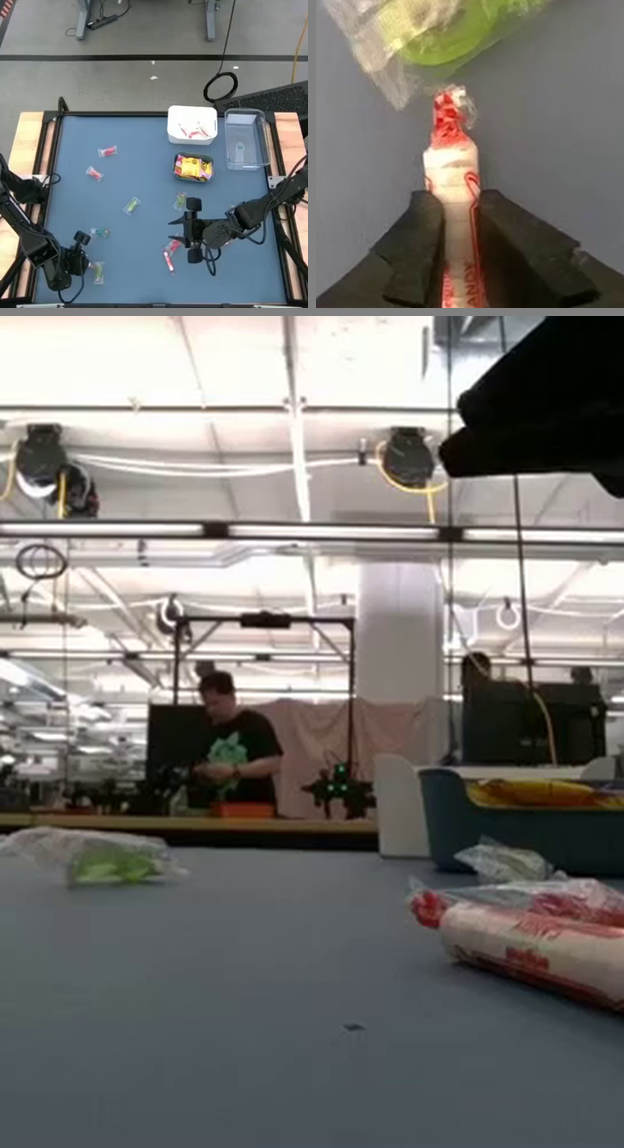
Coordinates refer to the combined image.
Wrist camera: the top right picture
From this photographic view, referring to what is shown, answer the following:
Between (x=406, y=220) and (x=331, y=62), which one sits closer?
(x=406, y=220)

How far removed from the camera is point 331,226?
0.362 ft

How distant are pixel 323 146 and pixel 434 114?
0.029m

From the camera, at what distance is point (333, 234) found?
11.0cm

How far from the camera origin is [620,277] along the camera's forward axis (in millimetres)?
70

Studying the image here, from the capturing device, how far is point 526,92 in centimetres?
11.2

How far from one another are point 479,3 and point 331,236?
0.212ft

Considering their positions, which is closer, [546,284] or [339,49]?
[546,284]

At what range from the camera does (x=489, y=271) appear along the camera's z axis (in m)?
0.093

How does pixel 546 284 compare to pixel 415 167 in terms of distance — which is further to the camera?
pixel 415 167

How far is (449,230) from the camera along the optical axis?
0.327 ft

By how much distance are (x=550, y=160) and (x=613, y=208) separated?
0.060ft

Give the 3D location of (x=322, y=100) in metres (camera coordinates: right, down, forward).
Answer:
(-0.037, -0.013, 0.111)

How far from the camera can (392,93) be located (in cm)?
10.5

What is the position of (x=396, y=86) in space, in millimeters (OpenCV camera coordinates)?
(-17, -15, 104)

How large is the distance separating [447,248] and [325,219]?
33 millimetres

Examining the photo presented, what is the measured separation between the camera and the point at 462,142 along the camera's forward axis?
101 mm

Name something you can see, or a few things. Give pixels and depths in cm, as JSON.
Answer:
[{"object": "slim pink-white candy stick", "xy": [451, 187], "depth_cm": 10.0}]
